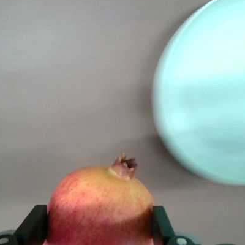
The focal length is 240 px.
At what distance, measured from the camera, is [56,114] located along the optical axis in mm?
315

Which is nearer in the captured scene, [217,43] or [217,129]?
[217,43]

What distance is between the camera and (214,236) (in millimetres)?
347

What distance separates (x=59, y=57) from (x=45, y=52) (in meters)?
0.018

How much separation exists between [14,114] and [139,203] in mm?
239

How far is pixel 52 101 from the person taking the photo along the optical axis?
12.24 inches

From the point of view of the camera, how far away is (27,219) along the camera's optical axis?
0.427 ft

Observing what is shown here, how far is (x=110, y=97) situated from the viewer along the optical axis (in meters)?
0.306

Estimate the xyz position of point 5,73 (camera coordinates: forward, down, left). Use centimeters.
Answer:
(30.5, -6.4, 15.2)

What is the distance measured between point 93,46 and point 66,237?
0.739 ft

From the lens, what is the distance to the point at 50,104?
31.2 cm

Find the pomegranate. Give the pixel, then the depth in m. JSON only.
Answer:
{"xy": [100, 225], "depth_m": 0.132}

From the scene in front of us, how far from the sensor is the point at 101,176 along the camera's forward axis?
0.153 m

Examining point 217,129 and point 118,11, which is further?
point 217,129

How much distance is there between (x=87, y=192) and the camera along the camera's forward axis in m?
0.143

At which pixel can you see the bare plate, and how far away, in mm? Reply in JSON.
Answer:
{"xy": [238, 85], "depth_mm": 291}

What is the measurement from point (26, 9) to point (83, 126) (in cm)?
15.9

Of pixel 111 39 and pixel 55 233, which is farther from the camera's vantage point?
pixel 111 39

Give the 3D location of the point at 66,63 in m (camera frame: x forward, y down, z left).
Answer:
(0.299, -0.074, 0.071)
